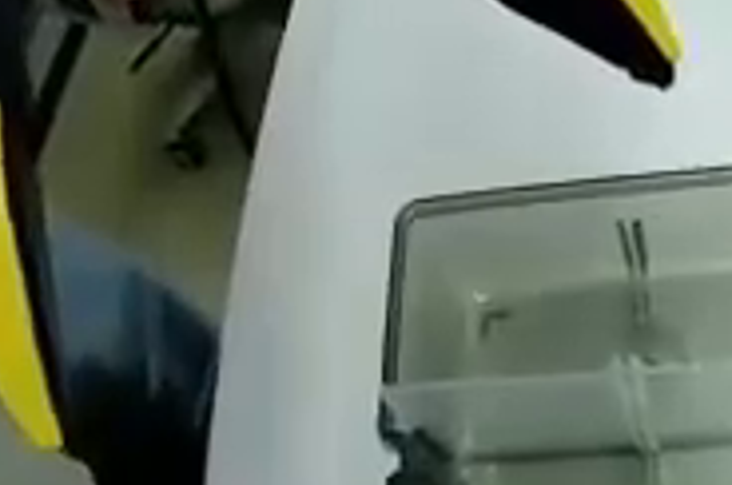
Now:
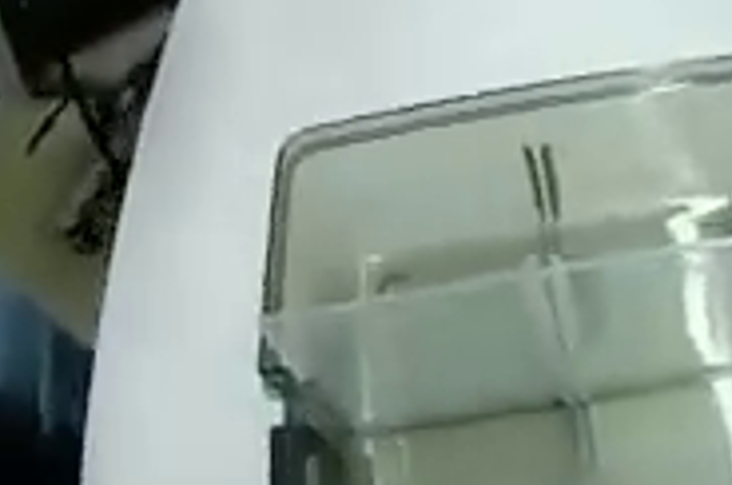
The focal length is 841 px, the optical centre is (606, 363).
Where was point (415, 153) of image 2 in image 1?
[519, 223]
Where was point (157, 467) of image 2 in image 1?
[276, 471]
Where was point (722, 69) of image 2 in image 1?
out of view
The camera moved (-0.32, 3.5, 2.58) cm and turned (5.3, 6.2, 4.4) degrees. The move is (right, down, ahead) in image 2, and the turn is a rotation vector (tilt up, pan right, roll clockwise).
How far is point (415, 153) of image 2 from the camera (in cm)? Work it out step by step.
Match in image 1: (519, 223)
Lens distortion: too large to triangulate
Depth by eye ≈ 18.6 cm
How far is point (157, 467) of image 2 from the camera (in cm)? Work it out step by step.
Match in image 1: (276, 471)
Lens distortion: too large to triangulate
Depth by eye ≈ 19.4 cm
